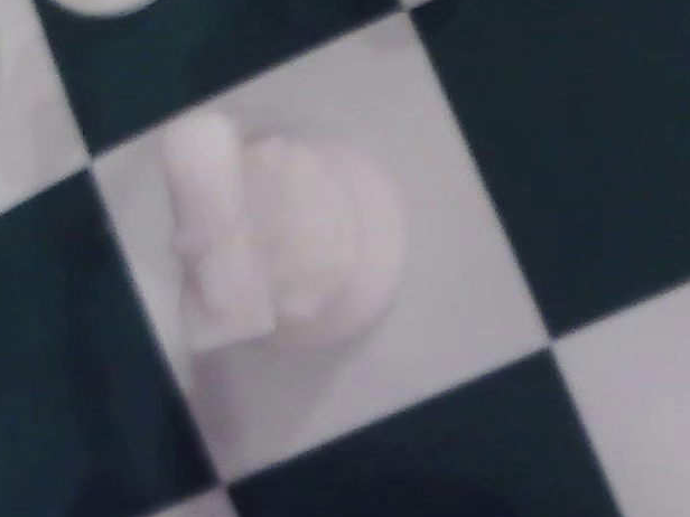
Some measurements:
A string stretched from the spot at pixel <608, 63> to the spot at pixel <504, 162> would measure 0.015 m.
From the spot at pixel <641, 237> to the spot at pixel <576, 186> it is 0.008 m.
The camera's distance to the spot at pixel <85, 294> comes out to 0.147 m.
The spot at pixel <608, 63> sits 0.138 m from the camera.
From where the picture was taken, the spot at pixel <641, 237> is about 0.137 m away.
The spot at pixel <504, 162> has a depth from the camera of 0.140 m.
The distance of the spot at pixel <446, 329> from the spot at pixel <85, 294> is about 0.039 m.
